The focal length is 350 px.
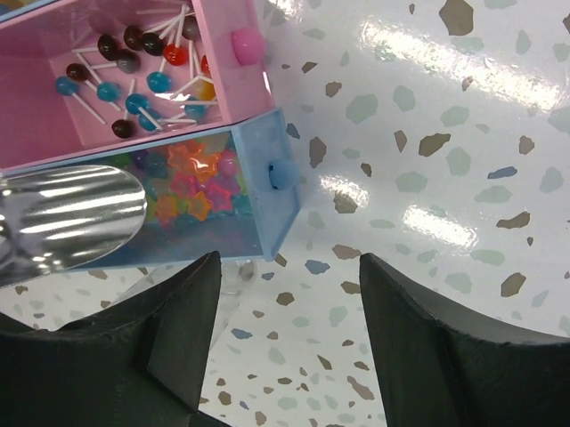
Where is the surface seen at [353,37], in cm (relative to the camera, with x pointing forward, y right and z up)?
(20.8, 3.7, 10.9)

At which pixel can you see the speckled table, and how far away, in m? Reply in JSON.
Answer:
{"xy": [427, 133], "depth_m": 0.218}

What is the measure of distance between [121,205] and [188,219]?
0.209 feet

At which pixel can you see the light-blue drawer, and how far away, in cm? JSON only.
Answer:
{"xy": [276, 209], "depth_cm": 20.8}

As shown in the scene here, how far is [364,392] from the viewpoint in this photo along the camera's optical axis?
0.305m

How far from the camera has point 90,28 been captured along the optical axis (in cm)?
21.6

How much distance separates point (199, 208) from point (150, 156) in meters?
0.053

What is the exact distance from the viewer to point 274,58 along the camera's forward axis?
0.733 ft

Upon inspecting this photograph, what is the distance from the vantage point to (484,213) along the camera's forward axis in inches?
8.92

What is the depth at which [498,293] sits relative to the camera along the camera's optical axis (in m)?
0.244

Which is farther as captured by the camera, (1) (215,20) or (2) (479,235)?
(2) (479,235)

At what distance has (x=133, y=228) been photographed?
214 millimetres

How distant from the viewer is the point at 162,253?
8.89 inches

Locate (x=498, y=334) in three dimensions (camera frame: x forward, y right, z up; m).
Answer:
(0.064, 0.038, -0.021)

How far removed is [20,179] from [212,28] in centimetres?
14.4

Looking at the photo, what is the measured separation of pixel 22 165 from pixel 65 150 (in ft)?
0.163

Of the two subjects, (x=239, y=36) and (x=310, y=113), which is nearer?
(x=239, y=36)

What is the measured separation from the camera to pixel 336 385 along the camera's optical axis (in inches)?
12.22

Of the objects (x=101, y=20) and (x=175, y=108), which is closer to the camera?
(x=101, y=20)
